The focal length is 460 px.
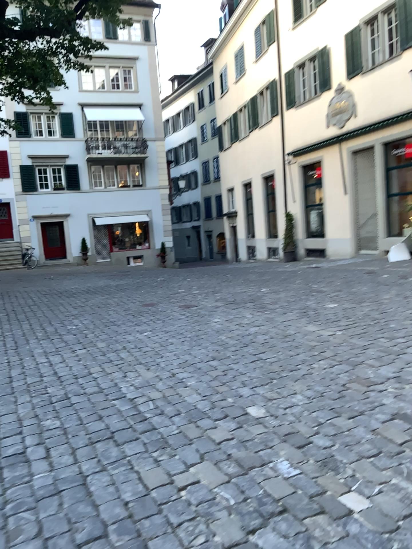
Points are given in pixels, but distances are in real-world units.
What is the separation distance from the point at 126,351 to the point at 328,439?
2519mm

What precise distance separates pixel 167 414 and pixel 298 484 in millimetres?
1139

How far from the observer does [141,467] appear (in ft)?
8.00

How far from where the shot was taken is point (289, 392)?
3342 millimetres

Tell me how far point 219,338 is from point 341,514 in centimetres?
305

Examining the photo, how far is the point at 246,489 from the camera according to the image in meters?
2.19

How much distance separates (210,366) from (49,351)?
70.5 inches

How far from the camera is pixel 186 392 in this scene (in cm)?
346

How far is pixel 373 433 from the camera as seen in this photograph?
2.64 meters

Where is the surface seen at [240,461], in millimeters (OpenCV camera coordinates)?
(189, 1030, 2443)

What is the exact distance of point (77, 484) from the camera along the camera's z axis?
2320 mm

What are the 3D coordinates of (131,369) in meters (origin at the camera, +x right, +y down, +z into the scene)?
(-0.66, 0.90, 4.08)

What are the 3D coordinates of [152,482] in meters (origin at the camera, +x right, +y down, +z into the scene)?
(-0.26, 1.07, 2.29)

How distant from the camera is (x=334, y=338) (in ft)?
15.3

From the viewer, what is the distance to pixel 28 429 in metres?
3.00

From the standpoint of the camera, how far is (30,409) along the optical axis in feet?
10.8

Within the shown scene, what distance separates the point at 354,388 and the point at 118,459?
1.77 metres
